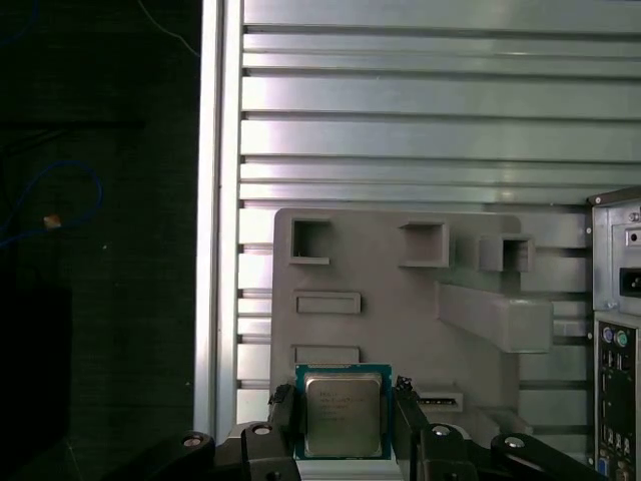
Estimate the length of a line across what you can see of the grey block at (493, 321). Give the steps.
Physical size ≈ 2.7 cm
Opposite edges: (490, 341), (498, 294)
Apparent size = √((498 − 490)² + (341 − 294)²) = 48 px
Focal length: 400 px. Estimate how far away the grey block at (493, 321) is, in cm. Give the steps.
Distance from the camera = focal length × physical size / apparent size = 400 × 2.7 / 48 = 22.5 cm
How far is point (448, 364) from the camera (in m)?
0.35
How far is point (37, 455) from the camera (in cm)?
107.9
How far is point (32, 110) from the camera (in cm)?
121.7
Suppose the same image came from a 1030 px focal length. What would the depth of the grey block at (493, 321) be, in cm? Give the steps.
Distance from the camera = focal length × physical size / apparent size = 1030 × 2.7 / 48 = 57.9 cm
